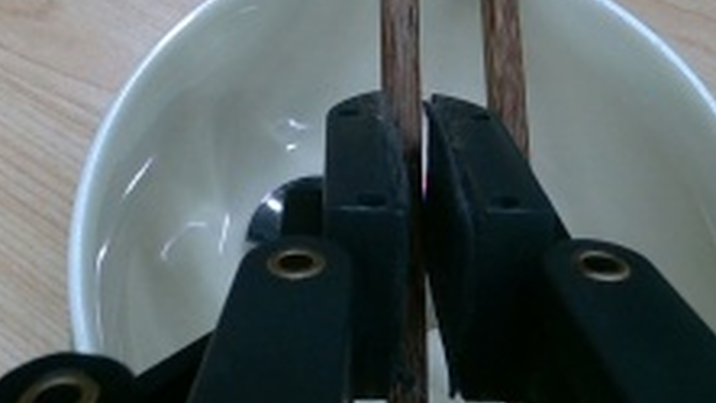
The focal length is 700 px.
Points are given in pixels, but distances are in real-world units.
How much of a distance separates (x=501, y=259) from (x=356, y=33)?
0.301 feet

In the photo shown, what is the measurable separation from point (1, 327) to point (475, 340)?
0.451 ft

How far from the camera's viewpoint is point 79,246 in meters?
0.11

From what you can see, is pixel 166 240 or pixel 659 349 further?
pixel 166 240

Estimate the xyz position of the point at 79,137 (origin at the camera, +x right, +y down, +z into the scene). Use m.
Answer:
(-0.077, -0.018, 0.191)

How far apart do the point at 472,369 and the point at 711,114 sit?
0.08 meters

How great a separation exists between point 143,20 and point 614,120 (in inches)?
5.38

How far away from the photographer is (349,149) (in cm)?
9.1

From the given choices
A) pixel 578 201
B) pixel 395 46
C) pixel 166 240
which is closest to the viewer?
pixel 395 46

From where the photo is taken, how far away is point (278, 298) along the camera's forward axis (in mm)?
69

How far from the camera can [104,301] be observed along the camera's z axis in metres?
0.11

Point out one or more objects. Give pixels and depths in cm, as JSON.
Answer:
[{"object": "white bowl", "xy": [201, 85], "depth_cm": 13.9}]

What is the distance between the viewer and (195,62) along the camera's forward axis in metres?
0.13

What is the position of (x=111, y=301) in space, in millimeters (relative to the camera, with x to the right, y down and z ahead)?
(-41, 16, 117)

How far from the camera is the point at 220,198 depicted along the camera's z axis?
0.16 meters

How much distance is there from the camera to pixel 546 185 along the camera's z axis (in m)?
0.17

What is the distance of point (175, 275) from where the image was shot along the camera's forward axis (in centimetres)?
14.6
